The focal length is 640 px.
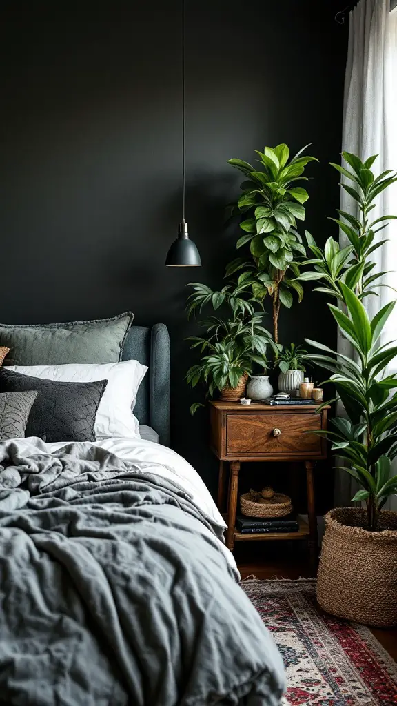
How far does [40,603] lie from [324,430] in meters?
1.91

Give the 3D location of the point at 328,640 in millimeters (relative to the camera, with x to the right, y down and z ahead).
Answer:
(508, 1126, 2496)

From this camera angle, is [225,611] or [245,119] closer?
[225,611]

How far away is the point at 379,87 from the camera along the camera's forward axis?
320 cm

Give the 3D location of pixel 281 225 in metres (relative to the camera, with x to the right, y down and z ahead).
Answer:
(0.42, -0.65, 3.25)

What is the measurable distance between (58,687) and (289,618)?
1688mm

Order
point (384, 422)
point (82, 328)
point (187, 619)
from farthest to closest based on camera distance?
point (82, 328) → point (384, 422) → point (187, 619)

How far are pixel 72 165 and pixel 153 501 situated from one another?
7.87ft

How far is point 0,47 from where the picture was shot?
11.6 ft

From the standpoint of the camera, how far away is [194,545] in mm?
1601

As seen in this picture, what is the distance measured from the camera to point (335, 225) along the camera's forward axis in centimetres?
377

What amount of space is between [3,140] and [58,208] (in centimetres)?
48

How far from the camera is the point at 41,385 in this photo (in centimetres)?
282

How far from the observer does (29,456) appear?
7.05ft

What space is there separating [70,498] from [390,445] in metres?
1.45

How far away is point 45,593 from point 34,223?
2.65m

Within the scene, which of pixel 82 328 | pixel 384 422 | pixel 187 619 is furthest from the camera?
pixel 82 328

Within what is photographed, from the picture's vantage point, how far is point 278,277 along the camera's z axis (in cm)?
341

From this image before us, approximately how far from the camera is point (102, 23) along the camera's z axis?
11.8 feet

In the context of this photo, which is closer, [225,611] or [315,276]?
[225,611]

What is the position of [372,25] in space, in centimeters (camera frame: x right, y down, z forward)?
(89, -168, 327)

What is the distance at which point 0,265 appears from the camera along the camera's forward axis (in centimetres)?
362

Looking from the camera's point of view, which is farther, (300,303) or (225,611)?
(300,303)
